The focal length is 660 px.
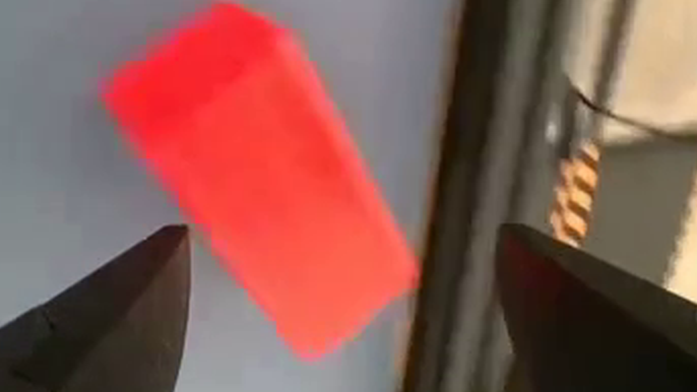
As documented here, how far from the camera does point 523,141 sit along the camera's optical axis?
15.0 cm

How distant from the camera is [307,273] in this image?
0.11m

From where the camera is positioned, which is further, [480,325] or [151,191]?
[480,325]

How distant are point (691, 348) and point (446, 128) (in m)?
0.09

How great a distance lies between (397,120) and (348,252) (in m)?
0.04

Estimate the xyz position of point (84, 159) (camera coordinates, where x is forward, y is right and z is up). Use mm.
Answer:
(110, -46, 6)

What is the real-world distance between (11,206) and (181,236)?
0.109 ft

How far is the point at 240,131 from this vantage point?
0.318ft

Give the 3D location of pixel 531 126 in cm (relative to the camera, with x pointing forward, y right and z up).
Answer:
(14.7, 3.9, 1.5)

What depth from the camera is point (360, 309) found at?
0.12 meters

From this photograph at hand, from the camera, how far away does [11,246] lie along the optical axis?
0.11m

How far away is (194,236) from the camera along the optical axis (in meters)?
0.13

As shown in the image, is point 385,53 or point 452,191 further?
point 452,191

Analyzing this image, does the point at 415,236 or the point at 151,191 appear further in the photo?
the point at 415,236

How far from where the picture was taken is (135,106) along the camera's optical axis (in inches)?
3.95

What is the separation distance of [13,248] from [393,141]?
7.9 centimetres

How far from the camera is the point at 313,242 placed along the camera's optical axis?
0.365 ft
